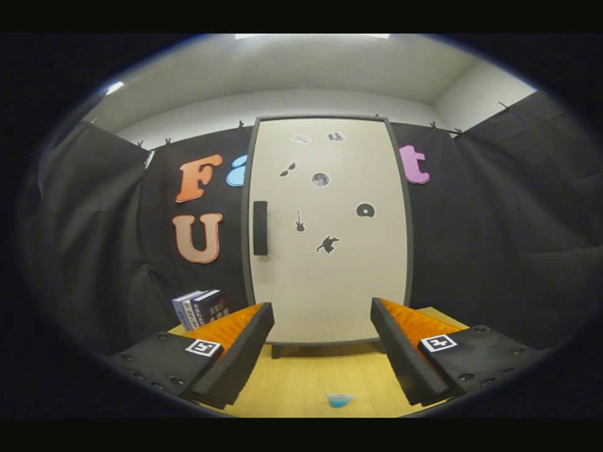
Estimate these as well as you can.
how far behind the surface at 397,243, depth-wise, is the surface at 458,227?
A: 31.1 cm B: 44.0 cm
B
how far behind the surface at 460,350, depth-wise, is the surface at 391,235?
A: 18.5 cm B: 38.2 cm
B
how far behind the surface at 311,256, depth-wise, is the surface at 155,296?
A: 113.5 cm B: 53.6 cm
B
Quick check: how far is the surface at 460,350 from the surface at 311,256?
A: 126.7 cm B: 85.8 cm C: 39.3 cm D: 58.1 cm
C
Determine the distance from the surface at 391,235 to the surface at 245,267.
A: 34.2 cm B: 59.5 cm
A
